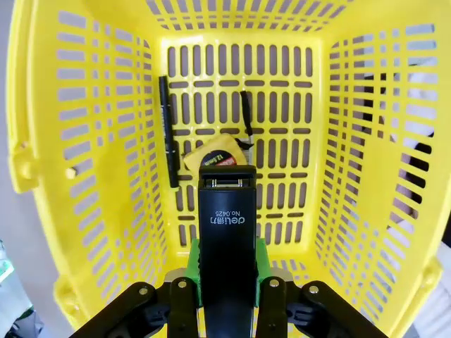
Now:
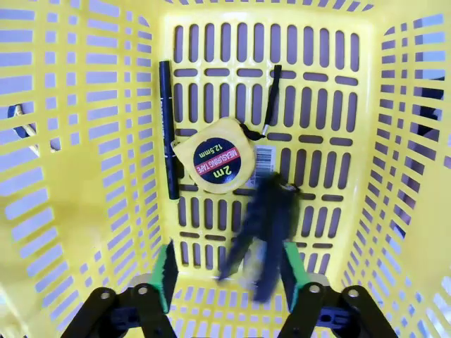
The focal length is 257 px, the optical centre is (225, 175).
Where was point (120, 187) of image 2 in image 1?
[137, 177]
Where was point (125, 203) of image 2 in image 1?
[140, 190]
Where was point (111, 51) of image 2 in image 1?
[129, 69]
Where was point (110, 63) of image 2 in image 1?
[129, 78]
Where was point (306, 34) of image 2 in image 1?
[272, 51]
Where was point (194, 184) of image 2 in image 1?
[189, 175]
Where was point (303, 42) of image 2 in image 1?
[269, 57]
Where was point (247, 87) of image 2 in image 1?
[228, 94]
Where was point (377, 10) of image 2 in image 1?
[325, 31]
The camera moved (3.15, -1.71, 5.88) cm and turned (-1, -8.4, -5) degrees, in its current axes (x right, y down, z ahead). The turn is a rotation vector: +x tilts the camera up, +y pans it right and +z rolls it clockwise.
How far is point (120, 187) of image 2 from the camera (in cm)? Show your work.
Same point in image 1: (137, 177)
Lens distortion: too large to triangulate
Depth ≈ 18.0 cm
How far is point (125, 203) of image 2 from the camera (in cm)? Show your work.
Same point in image 1: (140, 190)
Lens distortion: too large to triangulate
Depth ≈ 18.8 cm
